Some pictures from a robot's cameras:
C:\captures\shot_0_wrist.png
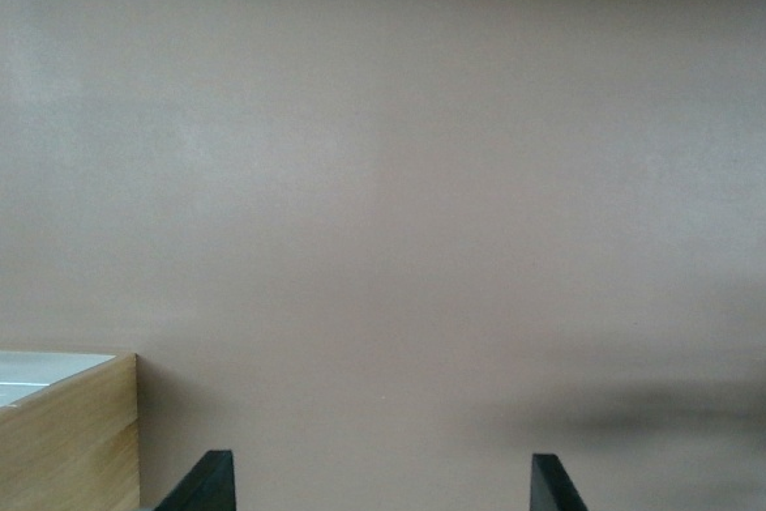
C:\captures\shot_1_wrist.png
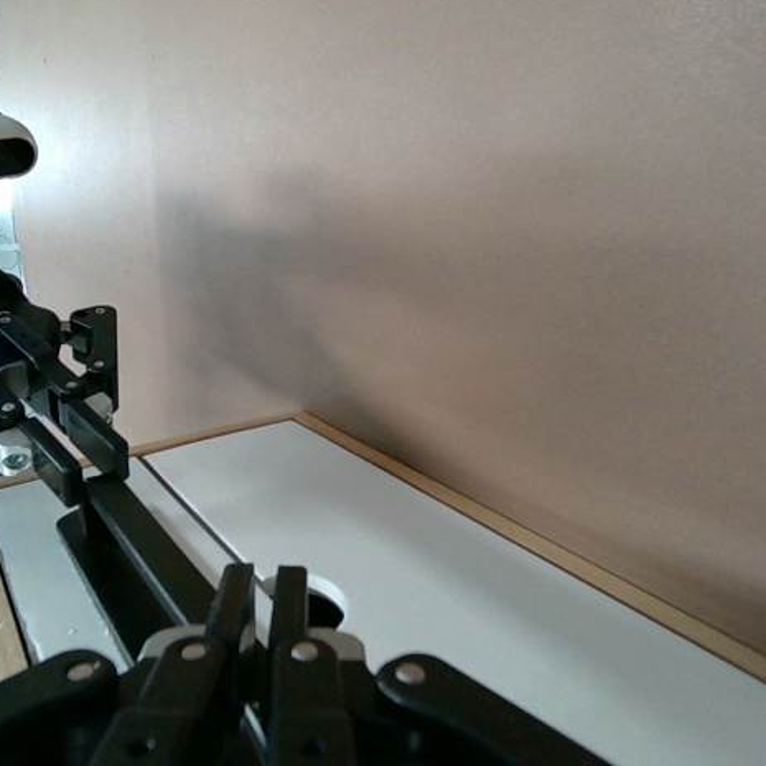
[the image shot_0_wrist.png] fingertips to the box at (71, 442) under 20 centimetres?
No

